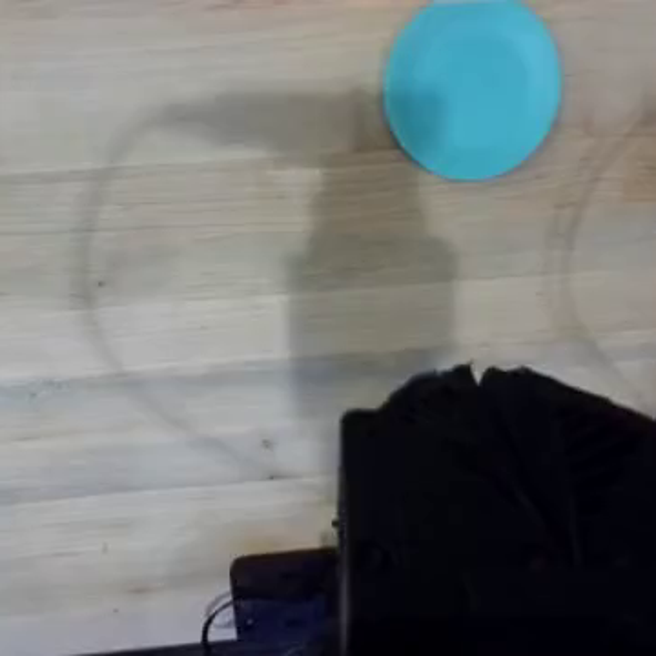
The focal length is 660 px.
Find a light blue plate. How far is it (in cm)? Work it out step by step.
Pixel: (474, 70)
Edge pixels: (385, 90), (560, 90)
Size in pixels = 560 - 385 = 175 px
Physical size ≈ 11.4 cm
Depth = focal length * physical size / size in pixels = 660 * 11.4 / 175 = 43.0 cm
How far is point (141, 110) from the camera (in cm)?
42.7
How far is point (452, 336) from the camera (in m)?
0.474
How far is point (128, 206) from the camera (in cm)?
44.1
